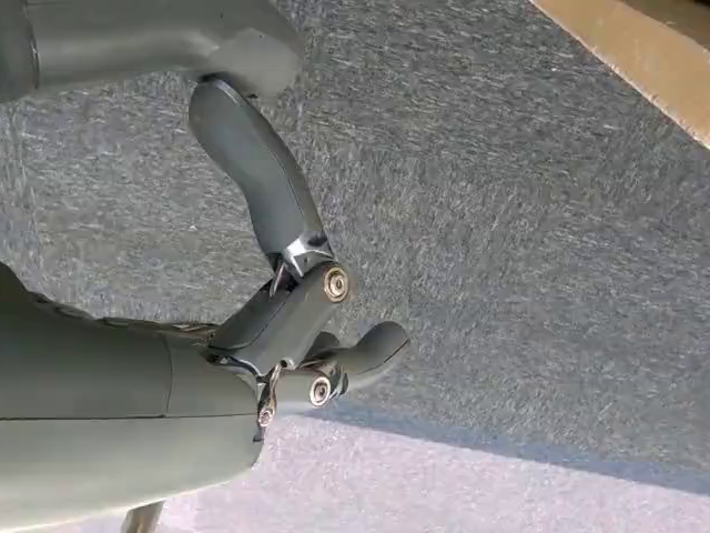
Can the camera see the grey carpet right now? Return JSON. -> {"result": true}
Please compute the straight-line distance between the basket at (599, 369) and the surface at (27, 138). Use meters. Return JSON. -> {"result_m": null}
